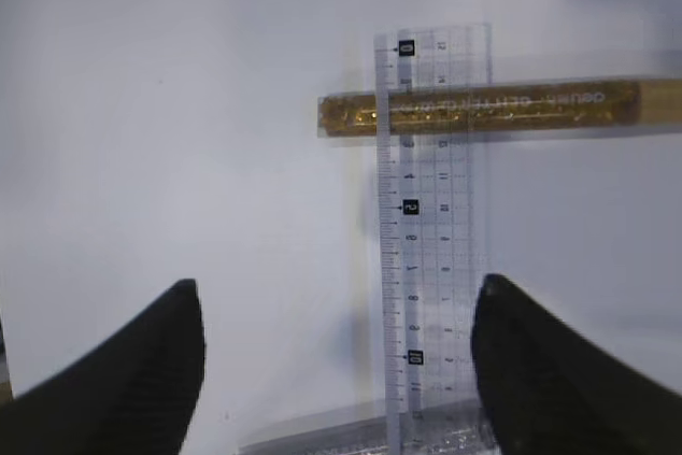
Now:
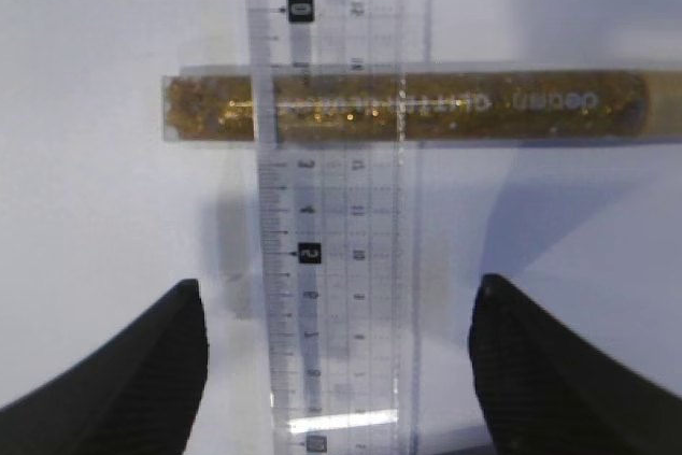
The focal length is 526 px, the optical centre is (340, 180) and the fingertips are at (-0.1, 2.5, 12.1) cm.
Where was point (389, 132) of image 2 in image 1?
[463, 124]
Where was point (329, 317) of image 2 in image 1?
[424, 254]
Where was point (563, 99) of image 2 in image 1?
[580, 97]
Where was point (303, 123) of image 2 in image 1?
[407, 120]
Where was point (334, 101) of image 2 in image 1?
[426, 104]
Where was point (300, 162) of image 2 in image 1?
[405, 144]
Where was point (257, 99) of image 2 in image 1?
[379, 104]
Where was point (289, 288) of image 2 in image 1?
[396, 233]
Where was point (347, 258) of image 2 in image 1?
[436, 210]
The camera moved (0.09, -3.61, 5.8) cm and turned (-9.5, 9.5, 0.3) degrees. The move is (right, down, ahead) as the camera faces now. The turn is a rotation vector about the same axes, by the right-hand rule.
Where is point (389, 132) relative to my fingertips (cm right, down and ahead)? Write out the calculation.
Match in image 1: (463, 124)
Lens distortion: small
Corrected for the turn = (463, 124) rotated by (9.5, -9.5, -0.3) degrees = (375, 35)
Parallax in y = 35 − 132 = -97 px
Pixels from centre = 35 − 180 = -145 px
Depth = (focal length × move down − pixels from centre × move ahead) ÷ parallax = (526 × (-3.61) − (-145) × 5.8) ÷ (-97) = (-1898.86 − (-841)) ÷ (-97) = -1057.86 ÷ (-97) = 10.9 cm
Right of the camera = (x − centre x) × depth ÷ focal length = (389 − 340) × 10.9 ÷ 526 = 1.0 cm
Down from the camera = (y − centre y) × depth ÷ focal length = (132 − 180) × 10.9 ÷ 526 = -1.0 cm
From the fingertips = (right, down, depth) − fingertips = (1.0, -1.0, 10.9) − (-0.1, 2.5, 12.1) = (1.1, -3.5, -1.2) cm
Between the fingers? no
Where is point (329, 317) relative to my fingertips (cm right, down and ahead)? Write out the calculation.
Match in image 1: (424, 254)
Lens distortion: small
Corrected for the turn = (424, 254) rotated by (9.5, -9.5, -0.3) degrees = (336, 166)
Parallax in y = 166 − 317 = -151 px
Pixels from centre = 166 − 180 = -14 px
Depth = (focal length × move down − pixels from centre × move ahead) ÷ parallax = (526 × (-3.61) − (-14) × 5.8) ÷ (-151) = (-1898.86 − (-81.2)) ÷ (-151) = -1817.66 ÷ (-151) = 12.0 cm
Right of the camera = (x − centre x) × depth ÷ focal length = (329 − 340) × 12.0 ÷ 526 = -0.3 cm
Down from the camera = (y − centre y) × depth ÷ focal length = (317 − 180) × 12.0 ÷ 526 = 3.1 cm
From the fingertips = (right, down, depth) − fingertips = (-0.3, 3.1, 12.0) − (-0.1, 2.5, 12.1) = (-0.2, 0.6, -0.1) cm
Between the fingers? yes
